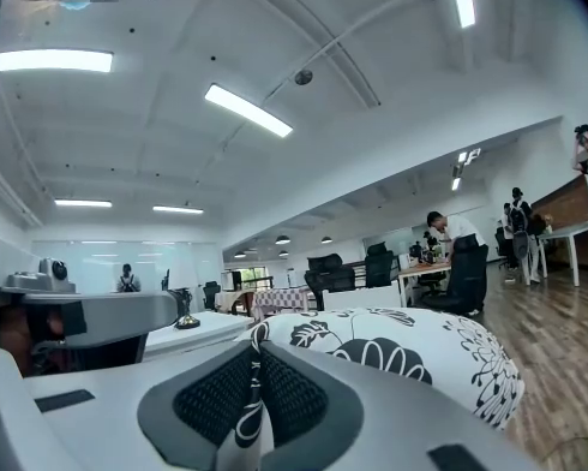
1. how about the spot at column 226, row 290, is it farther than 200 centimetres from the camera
Yes.
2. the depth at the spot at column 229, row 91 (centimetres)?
Around 148.0 centimetres.
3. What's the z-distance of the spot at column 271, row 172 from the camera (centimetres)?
Around 421.2 centimetres.
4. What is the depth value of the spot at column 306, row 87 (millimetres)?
Around 2363 millimetres.
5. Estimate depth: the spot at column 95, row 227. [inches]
Around 111.4 inches.
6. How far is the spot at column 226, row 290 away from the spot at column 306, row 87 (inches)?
Around 167.6 inches.
